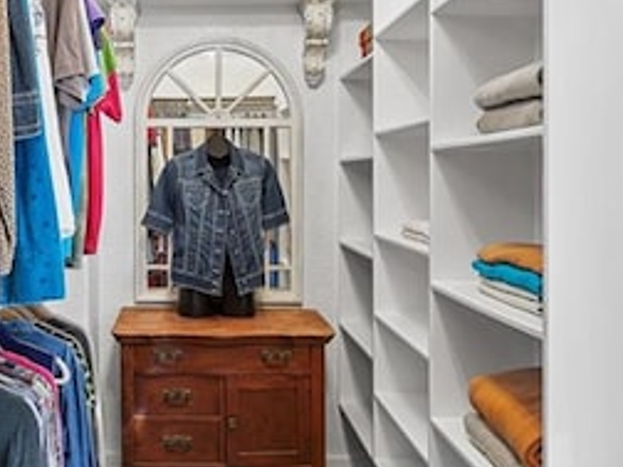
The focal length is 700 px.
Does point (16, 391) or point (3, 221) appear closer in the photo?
point (3, 221)

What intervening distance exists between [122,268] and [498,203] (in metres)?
1.77

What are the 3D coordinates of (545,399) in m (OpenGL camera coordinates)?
(0.38, -0.28, -1.36)

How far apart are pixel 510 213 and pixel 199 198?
1390mm

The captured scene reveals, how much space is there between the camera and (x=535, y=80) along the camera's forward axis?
1.49 metres

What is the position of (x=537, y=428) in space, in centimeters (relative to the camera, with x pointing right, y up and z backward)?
(42, -38, -153)

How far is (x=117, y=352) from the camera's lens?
3079mm

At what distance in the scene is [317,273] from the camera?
10.8 ft

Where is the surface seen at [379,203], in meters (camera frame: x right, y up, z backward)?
(0.21, 0.11, -2.59)

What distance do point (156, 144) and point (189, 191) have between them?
302 millimetres

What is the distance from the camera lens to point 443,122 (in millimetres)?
1946

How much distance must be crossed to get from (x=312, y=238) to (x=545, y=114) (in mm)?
2013

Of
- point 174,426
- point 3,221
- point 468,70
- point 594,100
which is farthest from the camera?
point 174,426

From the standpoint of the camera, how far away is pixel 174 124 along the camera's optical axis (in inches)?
123

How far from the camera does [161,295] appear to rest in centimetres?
317

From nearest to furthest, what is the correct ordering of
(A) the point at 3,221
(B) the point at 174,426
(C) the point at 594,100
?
(A) the point at 3,221 < (C) the point at 594,100 < (B) the point at 174,426

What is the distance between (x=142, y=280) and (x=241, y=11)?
1317mm

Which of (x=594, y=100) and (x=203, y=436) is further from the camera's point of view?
(x=203, y=436)

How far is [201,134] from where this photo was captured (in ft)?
10.3

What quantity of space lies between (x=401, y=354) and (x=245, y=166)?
104cm

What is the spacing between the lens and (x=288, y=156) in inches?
127

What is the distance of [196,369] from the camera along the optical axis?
9.02 feet

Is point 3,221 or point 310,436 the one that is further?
point 310,436
